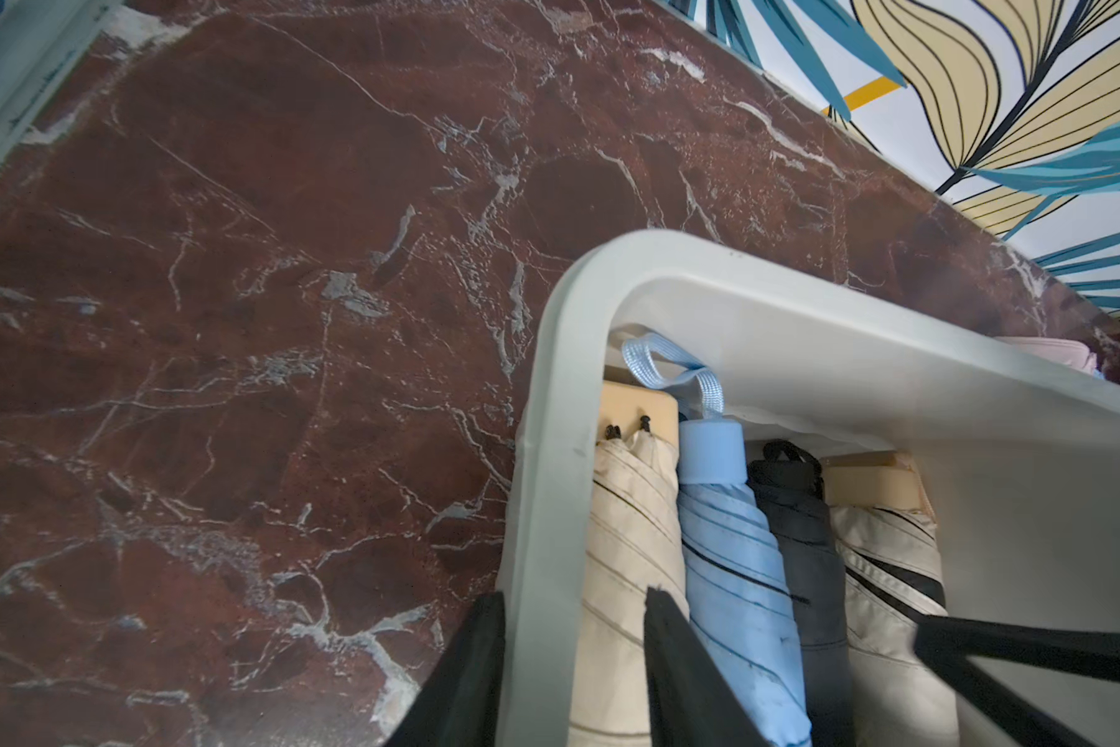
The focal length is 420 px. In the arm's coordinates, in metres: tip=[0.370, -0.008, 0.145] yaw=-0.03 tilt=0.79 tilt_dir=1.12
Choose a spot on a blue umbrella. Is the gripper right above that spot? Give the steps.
Blue umbrella: pixel (738, 595)
Going straight down, the gripper lands at: (475, 538)
Error right in the image ≈ 0.075 m
Error up in the image ≈ -0.011 m
Image right, in the arm's axes = (cos(yaw), sin(yaw)) = (cos(-0.03), sin(-0.03)) = (1.000, -0.030)
Image up, in the arm's axes = (-sin(yaw), cos(yaw)) = (0.030, 1.000)
Move = error right × image right + error up × image up = 0.075 × (1.000, -0.030) + (-0.011) × (0.030, 1.000) = (0.075, -0.013) m
New position = tip + move = (0.370, -0.008) + (0.075, -0.013) = (0.445, -0.021) m
Length of the move = √(0.075² + (-0.013)²) = 0.076 m
Lined up (within 0.02 m)? 0.076 ≥ 0.02, so no
